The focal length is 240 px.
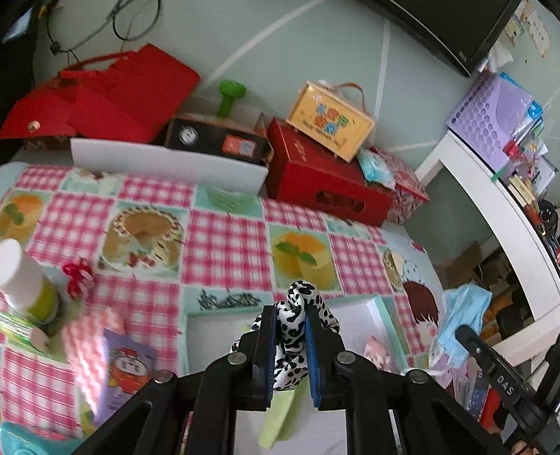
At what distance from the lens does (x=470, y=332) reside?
164 mm

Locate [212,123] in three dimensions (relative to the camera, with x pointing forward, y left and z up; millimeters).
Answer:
(372, 115, 180)

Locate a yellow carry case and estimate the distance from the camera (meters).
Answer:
(331, 120), 0.541 meters

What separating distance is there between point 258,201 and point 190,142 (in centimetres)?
16.0

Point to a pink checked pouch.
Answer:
(90, 346)

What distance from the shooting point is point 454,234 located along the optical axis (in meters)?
1.189

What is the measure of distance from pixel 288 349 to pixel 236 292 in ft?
0.635

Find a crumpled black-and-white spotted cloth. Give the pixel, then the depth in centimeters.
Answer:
(300, 306), 11.2 centimeters

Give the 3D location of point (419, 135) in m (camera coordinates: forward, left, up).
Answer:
(0.710, -0.496, 0.347)

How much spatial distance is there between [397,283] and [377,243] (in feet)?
0.317

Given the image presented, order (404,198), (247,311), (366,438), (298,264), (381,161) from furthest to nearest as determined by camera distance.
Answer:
(404,198)
(381,161)
(298,264)
(247,311)
(366,438)

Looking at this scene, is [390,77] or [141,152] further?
[390,77]

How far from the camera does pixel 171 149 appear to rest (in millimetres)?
368

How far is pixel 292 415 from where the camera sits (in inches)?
7.97

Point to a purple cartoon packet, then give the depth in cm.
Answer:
[127, 372], 15.0 cm

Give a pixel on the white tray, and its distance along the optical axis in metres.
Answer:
(226, 334), 0.245 metres

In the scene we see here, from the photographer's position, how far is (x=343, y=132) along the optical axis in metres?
0.541

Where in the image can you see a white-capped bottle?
(20, 280)

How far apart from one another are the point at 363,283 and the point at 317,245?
10.5 cm

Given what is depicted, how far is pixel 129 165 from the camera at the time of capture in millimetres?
364

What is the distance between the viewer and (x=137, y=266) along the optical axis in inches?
10.07

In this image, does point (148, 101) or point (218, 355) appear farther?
point (148, 101)

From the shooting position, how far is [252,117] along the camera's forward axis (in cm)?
63.7
